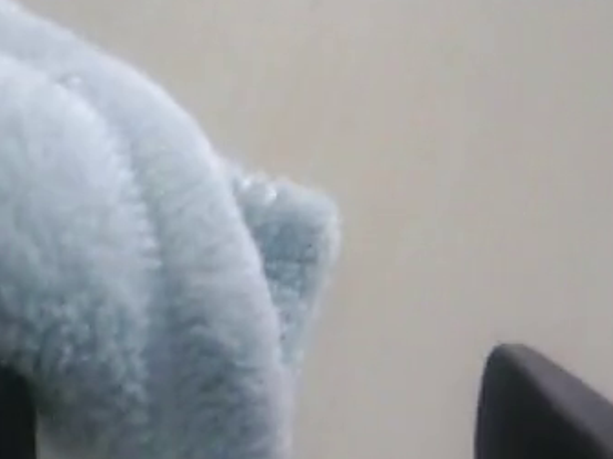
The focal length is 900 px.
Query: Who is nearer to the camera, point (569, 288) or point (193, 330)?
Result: point (193, 330)
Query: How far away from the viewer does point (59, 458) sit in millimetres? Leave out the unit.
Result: 126
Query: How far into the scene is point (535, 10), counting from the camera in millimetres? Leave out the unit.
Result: 230
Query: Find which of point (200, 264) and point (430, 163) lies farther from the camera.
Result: point (430, 163)
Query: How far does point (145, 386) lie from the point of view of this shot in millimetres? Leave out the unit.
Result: 124
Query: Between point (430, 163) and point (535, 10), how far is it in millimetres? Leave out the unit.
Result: 56
